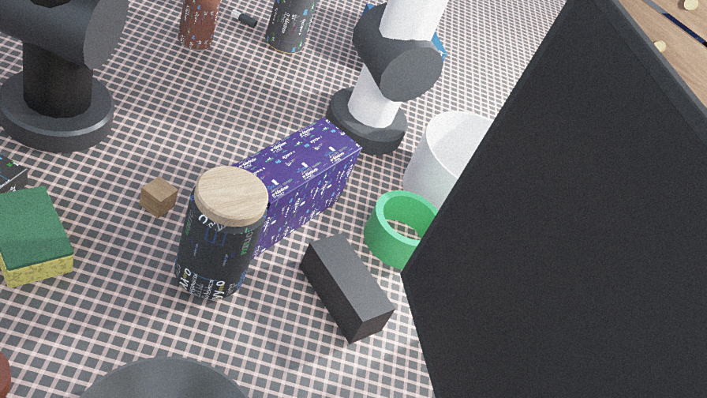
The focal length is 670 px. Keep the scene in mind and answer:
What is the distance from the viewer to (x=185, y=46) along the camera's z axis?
3.385 feet

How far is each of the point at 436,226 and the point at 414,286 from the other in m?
0.066

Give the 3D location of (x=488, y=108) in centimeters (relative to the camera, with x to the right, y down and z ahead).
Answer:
(24.2, -16.2, 119.9)

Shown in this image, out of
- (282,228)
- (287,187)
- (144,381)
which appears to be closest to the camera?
(144,381)

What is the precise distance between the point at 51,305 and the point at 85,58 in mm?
263

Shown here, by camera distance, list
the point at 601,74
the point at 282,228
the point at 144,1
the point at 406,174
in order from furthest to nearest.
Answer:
1. the point at 144,1
2. the point at 406,174
3. the point at 282,228
4. the point at 601,74

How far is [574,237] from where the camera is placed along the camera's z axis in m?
0.419

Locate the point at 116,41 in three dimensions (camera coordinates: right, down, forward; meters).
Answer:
(-0.278, -0.185, 0.783)

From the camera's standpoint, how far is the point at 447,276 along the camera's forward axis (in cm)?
56.2

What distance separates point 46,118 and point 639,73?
2.199 ft

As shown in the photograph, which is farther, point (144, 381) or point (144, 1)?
point (144, 1)

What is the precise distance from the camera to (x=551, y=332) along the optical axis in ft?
1.417

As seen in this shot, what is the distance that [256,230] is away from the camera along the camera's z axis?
2.212 ft

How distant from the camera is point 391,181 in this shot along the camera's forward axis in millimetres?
975

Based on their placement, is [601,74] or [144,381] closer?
[601,74]

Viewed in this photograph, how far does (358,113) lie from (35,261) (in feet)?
1.619

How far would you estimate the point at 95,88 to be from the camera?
33.66 inches

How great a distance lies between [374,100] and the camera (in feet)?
3.144

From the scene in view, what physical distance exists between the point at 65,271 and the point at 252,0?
66.7 cm

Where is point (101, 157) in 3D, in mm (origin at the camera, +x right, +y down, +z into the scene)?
(-312, -51, 826)

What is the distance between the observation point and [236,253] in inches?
26.85

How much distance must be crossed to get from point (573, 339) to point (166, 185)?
52.9 centimetres
